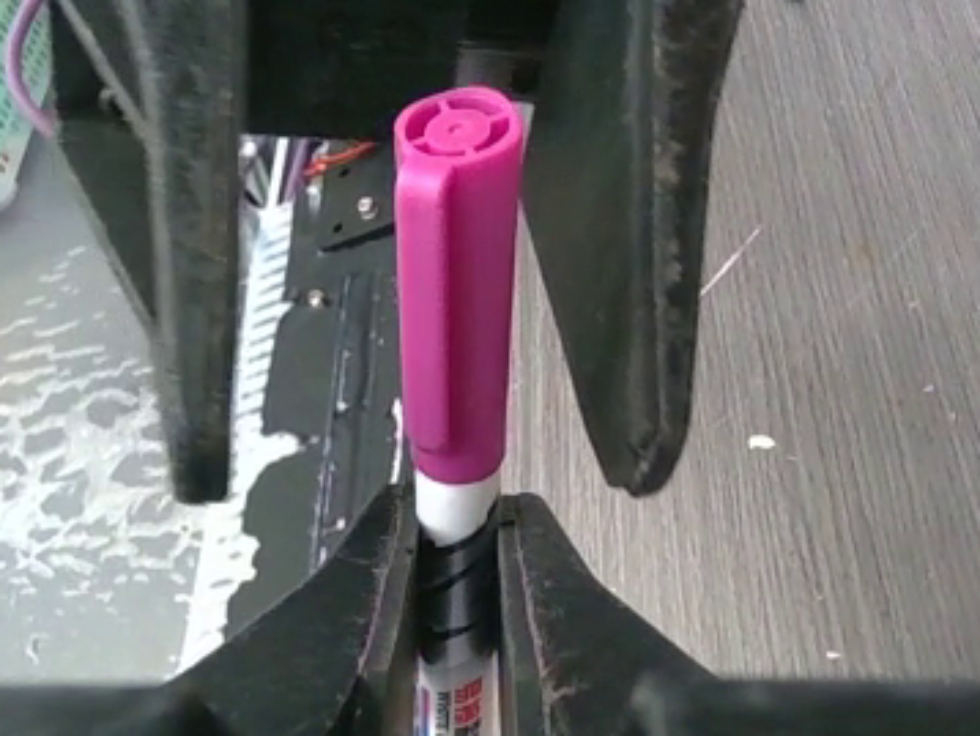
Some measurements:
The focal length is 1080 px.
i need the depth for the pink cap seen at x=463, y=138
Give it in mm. I'd estimate 99 millimeters.
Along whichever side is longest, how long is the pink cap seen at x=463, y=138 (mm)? It's 43 millimeters long.
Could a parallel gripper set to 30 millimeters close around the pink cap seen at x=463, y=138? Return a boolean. True
